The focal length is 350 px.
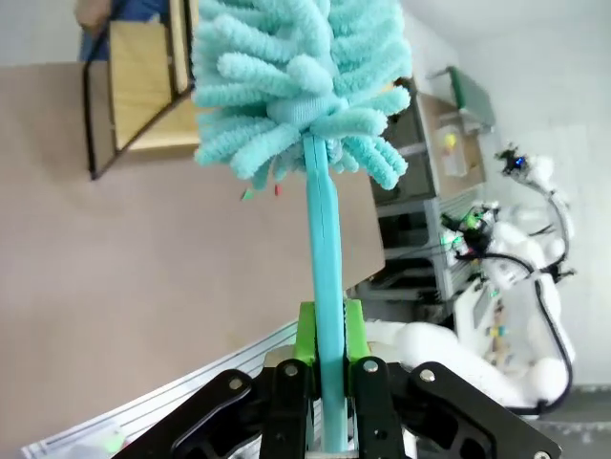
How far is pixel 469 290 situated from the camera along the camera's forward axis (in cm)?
209.9

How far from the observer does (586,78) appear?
2.20 m

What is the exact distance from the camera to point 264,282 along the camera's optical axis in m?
0.75

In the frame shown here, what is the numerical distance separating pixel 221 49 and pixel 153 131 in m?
0.36

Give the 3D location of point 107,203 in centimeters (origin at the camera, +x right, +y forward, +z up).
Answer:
(-33.2, 51.0, 5.3)

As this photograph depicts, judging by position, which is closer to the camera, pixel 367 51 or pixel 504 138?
pixel 367 51

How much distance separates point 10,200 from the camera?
38.4cm

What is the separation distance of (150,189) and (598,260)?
3.66 meters

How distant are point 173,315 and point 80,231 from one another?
0.22 metres

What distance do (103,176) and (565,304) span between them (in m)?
3.88

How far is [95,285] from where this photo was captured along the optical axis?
19.06 inches

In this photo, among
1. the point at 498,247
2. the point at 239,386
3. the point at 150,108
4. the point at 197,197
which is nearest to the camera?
the point at 239,386

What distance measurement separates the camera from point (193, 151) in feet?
2.10

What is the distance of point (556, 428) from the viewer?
7.810ft

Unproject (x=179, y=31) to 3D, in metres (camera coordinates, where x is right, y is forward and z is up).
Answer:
(-0.112, 0.255, 0.180)

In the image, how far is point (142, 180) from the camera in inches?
22.03

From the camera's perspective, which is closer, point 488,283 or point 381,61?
point 381,61

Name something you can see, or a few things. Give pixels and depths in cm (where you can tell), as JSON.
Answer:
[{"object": "teal fluffy duster", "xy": [297, 85]}, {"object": "shelf", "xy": [144, 96], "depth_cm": 40.8}]
